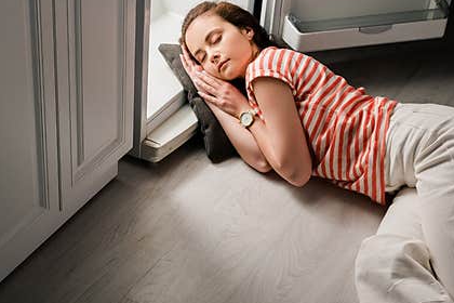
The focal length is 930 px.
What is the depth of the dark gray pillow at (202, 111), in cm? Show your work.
Endpoints: (163, 43), (225, 160)
True size ≈ 36.1 cm
Size in the image = √((225 - 163)² + (160 - 43)²) = 132 px
Distance from the camera = focal length · true size / size in the image = 930 · 36.1 / 132 = 254.3 cm
